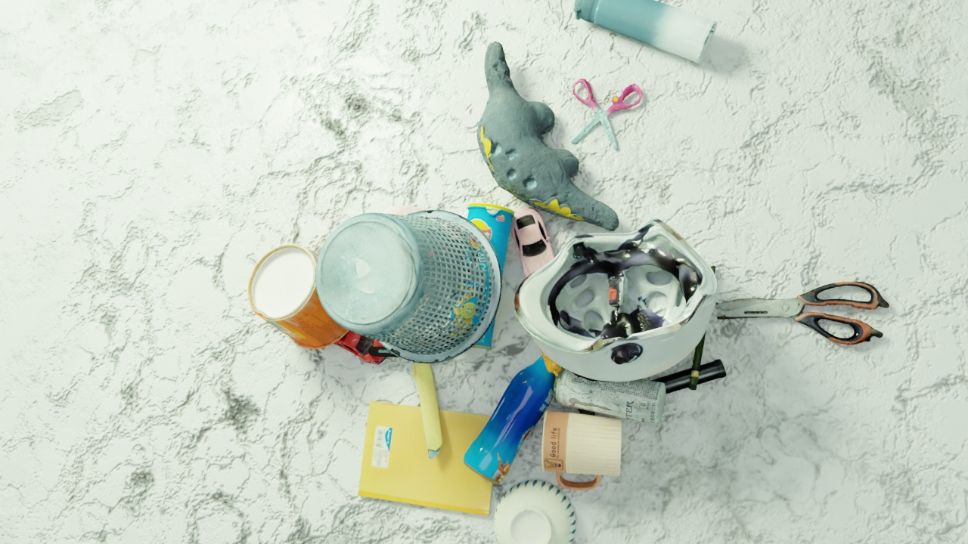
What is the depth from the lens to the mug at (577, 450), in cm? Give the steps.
Edges: (541, 450), (621, 450)
True size parallel to the image plane ≈ 11.1 cm
Apparent size = 621 - 541 = 80 px
Focal length ≈ 690 px
Distance from the camera = focal length · true size / apparent size = 690 · 11.1 / 80 = 95.7 cm
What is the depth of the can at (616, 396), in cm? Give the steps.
Edges: (554, 387), (664, 404)
True size parallel to the image plane ≈ 15.5 cm
Apparent size = √((664 - 554)² + (404 - 387)²) = 111 px
Distance from the camera = focal length · true size / apparent size = 690 · 15.5 / 111 = 96.4 cm
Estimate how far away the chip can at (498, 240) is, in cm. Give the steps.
Edges: (492, 204), (476, 347)
True size parallel to the image plane ≈ 21.4 cm
Apparent size = √((492 - 476)² + (347 - 204)²) = 144 px
Distance from the camera = focal length · true size / apparent size = 690 · 21.4 / 144 = 102.5 cm
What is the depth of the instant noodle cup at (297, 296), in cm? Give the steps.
Edges: (275, 248), (319, 348)
True size parallel to the image plane ≈ 16.8 cm
Apparent size = √((319 - 275)² + (348 - 248)²) = 109 px
Distance from the camera = focal length · true size / apparent size = 690 · 16.8 / 109 = 106.3 cm
